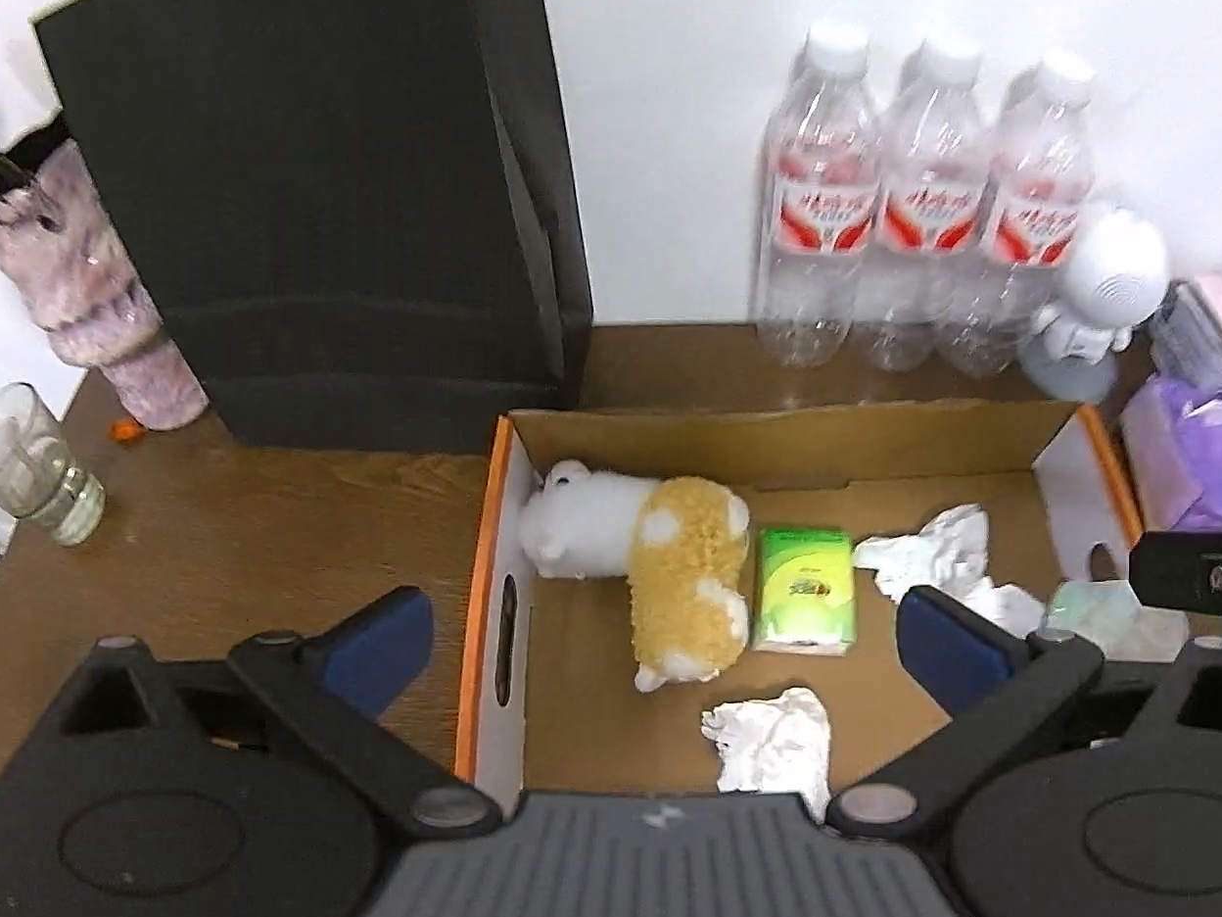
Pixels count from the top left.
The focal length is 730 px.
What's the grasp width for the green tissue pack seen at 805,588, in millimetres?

51 mm

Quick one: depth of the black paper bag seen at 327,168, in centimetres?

29.1 cm

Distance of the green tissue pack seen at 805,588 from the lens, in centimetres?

36.2 cm

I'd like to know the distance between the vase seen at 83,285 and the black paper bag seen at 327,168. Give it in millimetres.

213 mm

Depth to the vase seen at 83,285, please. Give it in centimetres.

33.8 cm

